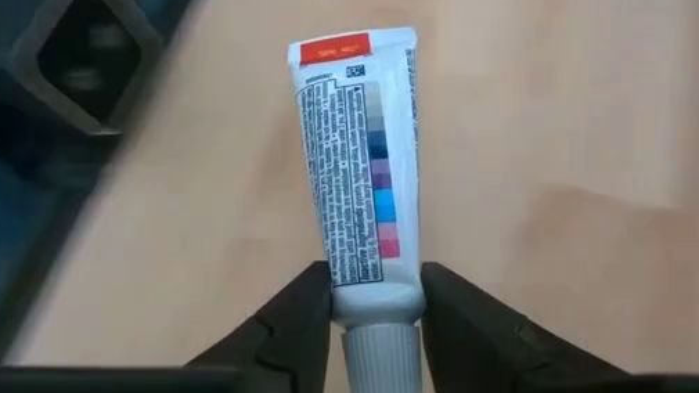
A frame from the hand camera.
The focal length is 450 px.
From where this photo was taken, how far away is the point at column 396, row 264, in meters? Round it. about 0.10 m
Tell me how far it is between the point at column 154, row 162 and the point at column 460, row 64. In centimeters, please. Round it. about 12 cm
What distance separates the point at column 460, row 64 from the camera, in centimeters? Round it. about 17 cm
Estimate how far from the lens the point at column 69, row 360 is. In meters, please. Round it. about 0.14 m
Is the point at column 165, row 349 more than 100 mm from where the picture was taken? yes
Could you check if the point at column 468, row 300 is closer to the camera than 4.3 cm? no
